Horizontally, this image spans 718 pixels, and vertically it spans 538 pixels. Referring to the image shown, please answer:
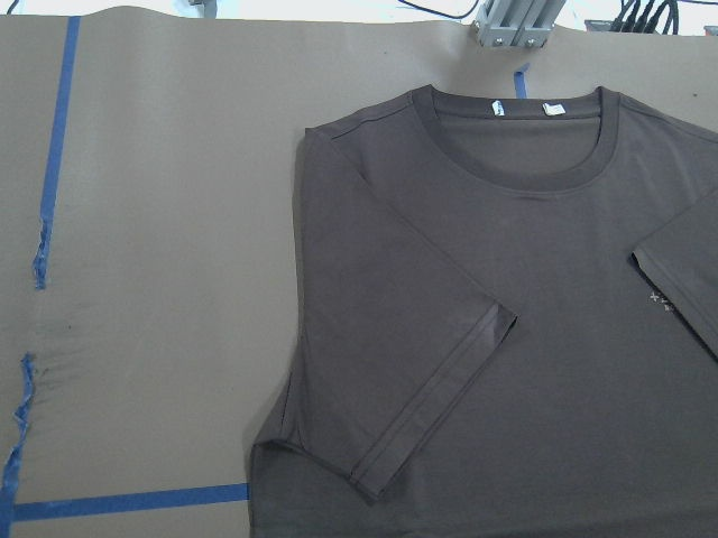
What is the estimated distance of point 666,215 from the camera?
1.500ft

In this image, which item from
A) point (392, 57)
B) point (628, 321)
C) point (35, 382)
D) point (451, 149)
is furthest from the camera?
point (392, 57)

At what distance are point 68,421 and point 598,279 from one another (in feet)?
1.321

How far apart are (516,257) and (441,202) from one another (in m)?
0.076

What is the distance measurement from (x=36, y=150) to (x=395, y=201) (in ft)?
0.936

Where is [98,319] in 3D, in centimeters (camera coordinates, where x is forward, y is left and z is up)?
(36.4, 18.3, -3.4)

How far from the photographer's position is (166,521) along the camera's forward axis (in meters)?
0.324

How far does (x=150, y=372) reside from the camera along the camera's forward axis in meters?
0.356

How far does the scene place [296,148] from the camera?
0.437 m

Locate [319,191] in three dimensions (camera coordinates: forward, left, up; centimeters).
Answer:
(42.3, 3.3, 6.6)

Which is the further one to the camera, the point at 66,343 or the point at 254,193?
the point at 254,193

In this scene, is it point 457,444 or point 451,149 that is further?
point 451,149

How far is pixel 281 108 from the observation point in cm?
44.9

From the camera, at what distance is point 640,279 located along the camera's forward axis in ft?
1.407

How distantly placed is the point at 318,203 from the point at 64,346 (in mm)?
208

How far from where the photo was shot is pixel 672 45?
0.536 m

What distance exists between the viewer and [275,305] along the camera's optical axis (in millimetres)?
384

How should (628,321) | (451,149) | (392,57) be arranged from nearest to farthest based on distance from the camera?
(628,321) → (451,149) → (392,57)

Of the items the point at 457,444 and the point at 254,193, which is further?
the point at 254,193

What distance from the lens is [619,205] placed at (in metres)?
0.454

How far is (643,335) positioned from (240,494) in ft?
1.056

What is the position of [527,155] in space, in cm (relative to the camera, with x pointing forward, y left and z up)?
(46.3, -14.9, 10.4)

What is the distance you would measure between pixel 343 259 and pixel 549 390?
18.1cm
